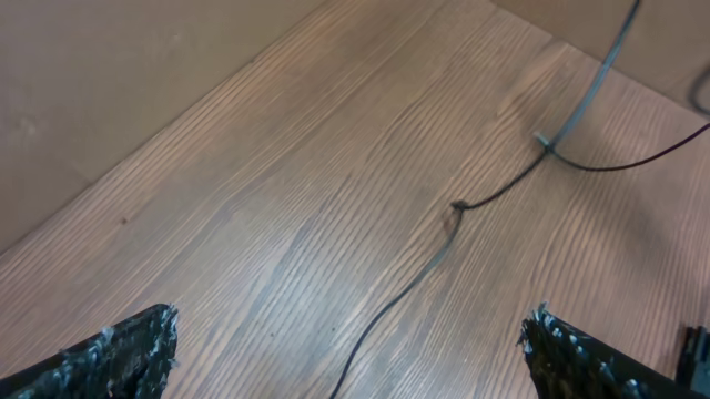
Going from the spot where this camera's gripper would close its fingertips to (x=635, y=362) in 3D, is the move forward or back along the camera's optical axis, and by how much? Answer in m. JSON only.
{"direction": "back", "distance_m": 0.029}

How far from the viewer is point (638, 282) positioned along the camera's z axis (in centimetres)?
49.7

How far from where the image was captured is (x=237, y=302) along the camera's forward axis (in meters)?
0.43

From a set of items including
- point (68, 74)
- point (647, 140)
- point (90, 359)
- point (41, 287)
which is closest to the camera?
point (90, 359)

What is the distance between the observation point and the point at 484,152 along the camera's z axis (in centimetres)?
56.7

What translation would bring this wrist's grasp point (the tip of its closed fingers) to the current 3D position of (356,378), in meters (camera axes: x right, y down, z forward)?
(0.001, 0.171, 0.316)

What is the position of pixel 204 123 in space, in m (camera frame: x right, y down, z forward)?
(-0.227, -0.114, 0.537)

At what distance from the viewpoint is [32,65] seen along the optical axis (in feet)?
1.14

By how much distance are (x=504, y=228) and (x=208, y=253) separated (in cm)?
40.3

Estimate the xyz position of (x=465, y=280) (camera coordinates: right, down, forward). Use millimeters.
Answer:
(143, 107, 474)

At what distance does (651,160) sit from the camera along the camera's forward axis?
593mm

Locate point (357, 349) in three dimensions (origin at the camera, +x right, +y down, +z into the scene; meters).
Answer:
(0.001, 0.177, 0.425)

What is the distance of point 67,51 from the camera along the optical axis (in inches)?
14.32

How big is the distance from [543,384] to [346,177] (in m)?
0.45

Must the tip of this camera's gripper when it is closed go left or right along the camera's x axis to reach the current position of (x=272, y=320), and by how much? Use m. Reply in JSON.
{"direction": "left", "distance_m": 0.100}

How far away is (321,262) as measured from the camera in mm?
465

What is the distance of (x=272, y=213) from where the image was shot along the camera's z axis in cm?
48.7

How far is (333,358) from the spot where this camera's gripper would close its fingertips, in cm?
35.7

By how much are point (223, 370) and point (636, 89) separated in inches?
32.35

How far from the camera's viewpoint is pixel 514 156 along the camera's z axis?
568 millimetres

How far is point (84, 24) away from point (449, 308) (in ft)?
1.69

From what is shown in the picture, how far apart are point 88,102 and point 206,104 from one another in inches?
6.49

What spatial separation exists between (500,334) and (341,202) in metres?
0.27

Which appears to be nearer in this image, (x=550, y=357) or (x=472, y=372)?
(x=550, y=357)

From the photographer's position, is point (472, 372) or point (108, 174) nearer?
point (472, 372)

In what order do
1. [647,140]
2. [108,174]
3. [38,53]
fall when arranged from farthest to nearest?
[647,140] → [108,174] → [38,53]
